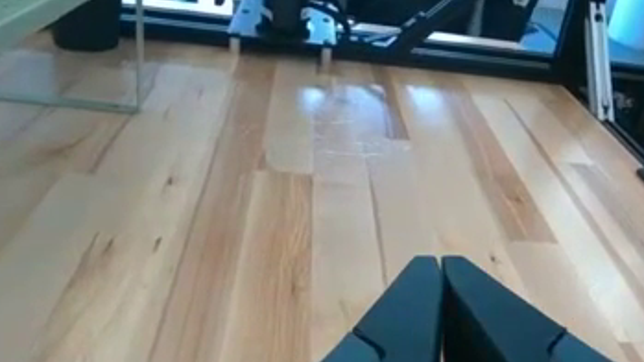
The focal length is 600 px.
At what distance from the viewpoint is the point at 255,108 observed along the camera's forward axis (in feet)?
1.878

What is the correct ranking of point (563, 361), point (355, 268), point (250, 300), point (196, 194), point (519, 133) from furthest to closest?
point (519, 133), point (196, 194), point (355, 268), point (250, 300), point (563, 361)

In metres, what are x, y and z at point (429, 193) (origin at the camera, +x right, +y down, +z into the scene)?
(0.084, 0.009, 0.460)

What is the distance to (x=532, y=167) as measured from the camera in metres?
0.519

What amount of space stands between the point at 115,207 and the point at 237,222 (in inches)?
3.10

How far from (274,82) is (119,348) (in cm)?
38.8

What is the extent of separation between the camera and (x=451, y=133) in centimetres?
56.8

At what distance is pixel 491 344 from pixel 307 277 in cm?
29.0

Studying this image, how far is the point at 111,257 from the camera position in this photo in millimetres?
359

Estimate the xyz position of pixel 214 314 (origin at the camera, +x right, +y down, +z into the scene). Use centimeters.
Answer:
(-5.5, 7.1, 32.3)

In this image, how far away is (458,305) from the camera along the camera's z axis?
0.282ft

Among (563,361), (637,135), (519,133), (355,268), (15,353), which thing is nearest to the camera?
(563,361)

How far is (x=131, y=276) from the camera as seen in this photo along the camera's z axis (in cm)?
34.5

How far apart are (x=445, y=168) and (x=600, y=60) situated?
1.037 ft

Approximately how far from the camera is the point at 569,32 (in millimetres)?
716

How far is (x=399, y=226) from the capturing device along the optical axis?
41.6 cm

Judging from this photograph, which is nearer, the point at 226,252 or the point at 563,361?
the point at 563,361

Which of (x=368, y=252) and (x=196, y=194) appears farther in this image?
(x=196, y=194)

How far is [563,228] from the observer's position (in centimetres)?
43.3

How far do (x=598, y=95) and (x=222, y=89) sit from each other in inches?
16.64

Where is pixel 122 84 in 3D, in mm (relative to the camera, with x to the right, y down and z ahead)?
(-186, -91, 587)

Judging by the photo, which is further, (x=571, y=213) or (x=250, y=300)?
(x=571, y=213)

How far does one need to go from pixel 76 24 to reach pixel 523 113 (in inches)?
18.80
